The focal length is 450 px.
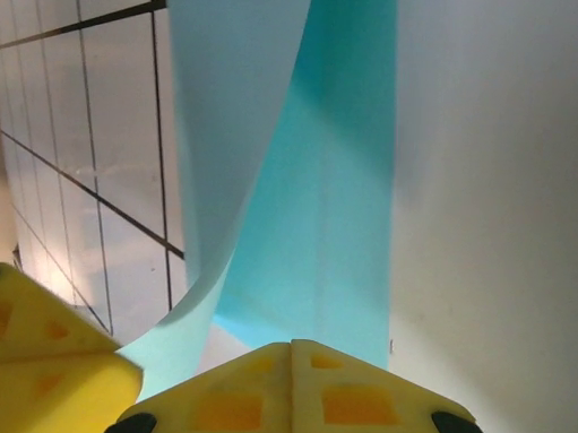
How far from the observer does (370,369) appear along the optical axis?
7.8cm

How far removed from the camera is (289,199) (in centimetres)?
12.7

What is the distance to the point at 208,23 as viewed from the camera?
0.142 m

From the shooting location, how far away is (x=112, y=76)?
0.217 metres

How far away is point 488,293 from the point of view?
85 mm

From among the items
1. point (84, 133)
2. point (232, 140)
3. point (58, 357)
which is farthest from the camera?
point (84, 133)

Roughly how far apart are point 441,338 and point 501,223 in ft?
0.096

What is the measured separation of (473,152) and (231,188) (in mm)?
88

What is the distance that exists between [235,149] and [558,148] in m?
0.096

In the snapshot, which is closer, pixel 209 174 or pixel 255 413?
pixel 255 413

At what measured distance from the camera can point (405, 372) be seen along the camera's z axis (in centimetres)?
10.5

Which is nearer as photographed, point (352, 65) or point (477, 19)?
point (477, 19)

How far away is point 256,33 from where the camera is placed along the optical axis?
0.411 ft

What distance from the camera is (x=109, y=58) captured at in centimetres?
21.7

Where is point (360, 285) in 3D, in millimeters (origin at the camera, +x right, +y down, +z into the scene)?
(17, 17, 111)

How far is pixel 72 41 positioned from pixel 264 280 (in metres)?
0.208

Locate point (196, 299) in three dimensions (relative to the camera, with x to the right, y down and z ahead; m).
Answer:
(-0.027, 0.024, 0.131)

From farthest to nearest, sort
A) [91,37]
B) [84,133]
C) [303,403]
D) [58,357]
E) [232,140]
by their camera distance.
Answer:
1. [84,133]
2. [91,37]
3. [232,140]
4. [58,357]
5. [303,403]

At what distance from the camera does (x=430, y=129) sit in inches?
3.45

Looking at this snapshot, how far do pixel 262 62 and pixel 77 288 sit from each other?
31.5cm

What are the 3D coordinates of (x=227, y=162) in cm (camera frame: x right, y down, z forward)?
(-2.1, -1.8, 15.0)

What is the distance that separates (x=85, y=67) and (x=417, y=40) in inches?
8.84

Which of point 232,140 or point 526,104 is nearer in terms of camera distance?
point 526,104
